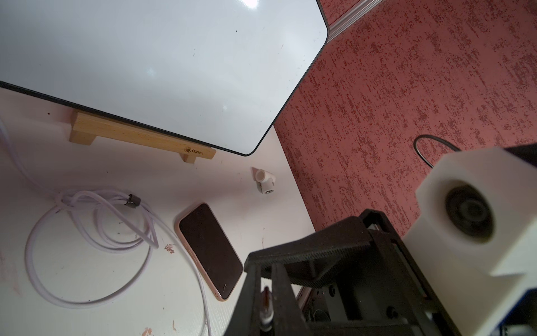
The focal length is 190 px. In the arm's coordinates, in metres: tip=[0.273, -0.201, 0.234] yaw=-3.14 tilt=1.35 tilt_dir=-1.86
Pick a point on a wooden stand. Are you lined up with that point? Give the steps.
Wooden stand: at (90, 125)
Where the gripper would land if lowered straight down: (98, 313)
Gap right in the picture ≈ -0.104 m
Gap up in the picture ≈ 0.146 m
Picture right, in the arm's axes = (cos(yaw), sin(yaw)) = (cos(-3.14), sin(-3.14)) = (-1.000, -0.002)
Picture up, in the arm's axes = (-sin(yaw), cos(yaw)) = (0.002, -1.000)
Move = gap right × picture right + gap up × picture up = -0.104 × (-1.000, -0.002) + 0.146 × (0.002, -1.000) = (0.104, -0.146) m
Target = tip + move = (0.273, -0.201) + (0.104, -0.146) = (0.377, -0.347) m
Distance to move = √(0.104² + (-0.146)²) = 0.179 m
Lined up (within 0.02 m)? 0.179 ≥ 0.02, so no
